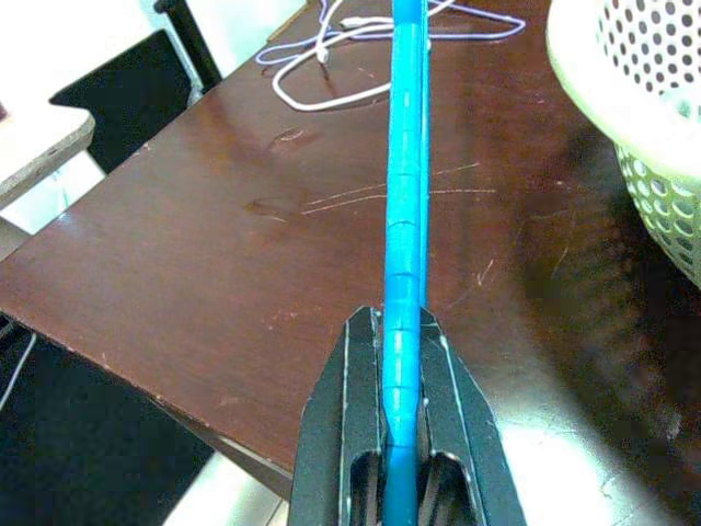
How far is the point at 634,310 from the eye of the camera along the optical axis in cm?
18.9

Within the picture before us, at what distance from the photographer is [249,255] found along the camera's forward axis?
0.277m

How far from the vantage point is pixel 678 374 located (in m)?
0.168

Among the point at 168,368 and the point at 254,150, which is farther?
the point at 254,150

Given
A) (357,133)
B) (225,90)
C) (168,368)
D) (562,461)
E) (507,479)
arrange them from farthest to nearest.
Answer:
(225,90), (357,133), (168,368), (562,461), (507,479)

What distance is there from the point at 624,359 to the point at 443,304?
0.077 metres

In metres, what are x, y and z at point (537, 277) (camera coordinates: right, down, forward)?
(0.088, 0.007, 0.213)

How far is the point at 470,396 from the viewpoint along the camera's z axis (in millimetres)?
79

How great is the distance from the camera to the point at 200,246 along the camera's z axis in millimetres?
297

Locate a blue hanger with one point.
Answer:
(402, 252)

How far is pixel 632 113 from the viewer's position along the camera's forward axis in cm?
11.9

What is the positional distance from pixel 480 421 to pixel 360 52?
42.1 cm

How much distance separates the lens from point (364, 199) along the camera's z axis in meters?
0.280

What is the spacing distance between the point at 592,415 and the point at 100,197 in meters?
0.381

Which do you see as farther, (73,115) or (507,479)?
(73,115)

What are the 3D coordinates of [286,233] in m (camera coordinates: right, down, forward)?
(-0.041, -0.018, 0.281)

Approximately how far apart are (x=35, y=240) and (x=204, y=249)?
0.167 m

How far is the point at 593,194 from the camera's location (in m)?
0.238
